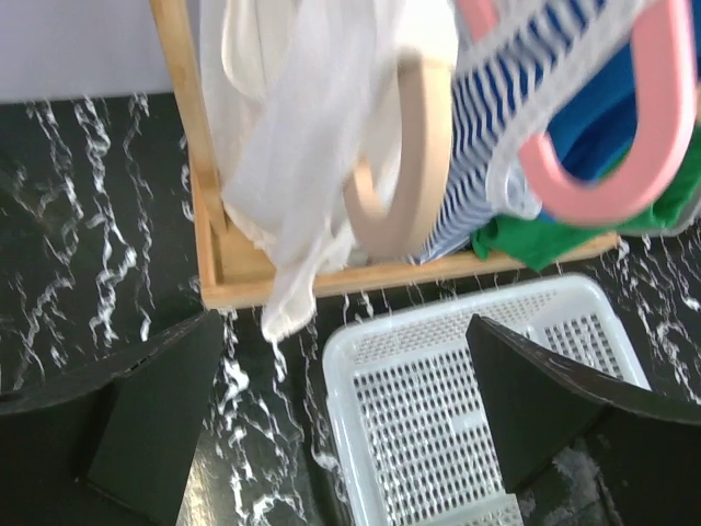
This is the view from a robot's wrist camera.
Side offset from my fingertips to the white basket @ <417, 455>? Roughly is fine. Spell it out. three inches to the right
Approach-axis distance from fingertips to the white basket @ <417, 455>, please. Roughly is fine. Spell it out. three inches
